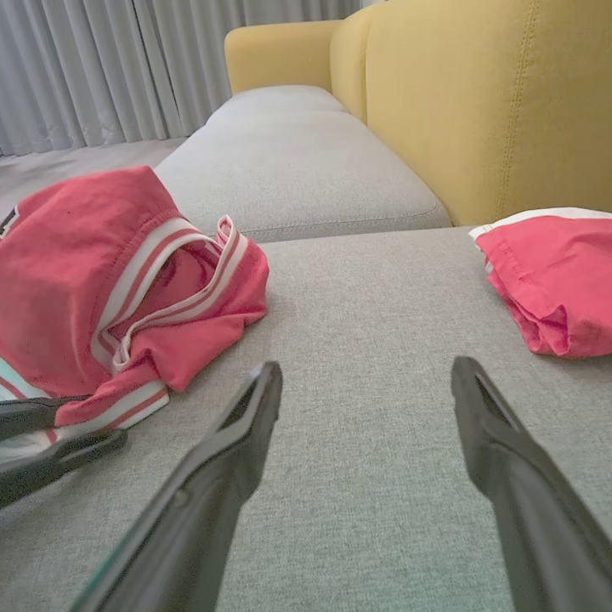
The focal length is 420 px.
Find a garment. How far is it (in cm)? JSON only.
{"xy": [111, 300], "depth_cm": 21.5}
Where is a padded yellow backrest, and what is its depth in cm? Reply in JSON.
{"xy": [539, 96], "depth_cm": 50.6}
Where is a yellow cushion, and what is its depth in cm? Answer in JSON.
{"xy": [349, 75], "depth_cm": 163.8}
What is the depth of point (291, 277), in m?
0.350
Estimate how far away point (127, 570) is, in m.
0.059
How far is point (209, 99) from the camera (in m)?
3.290
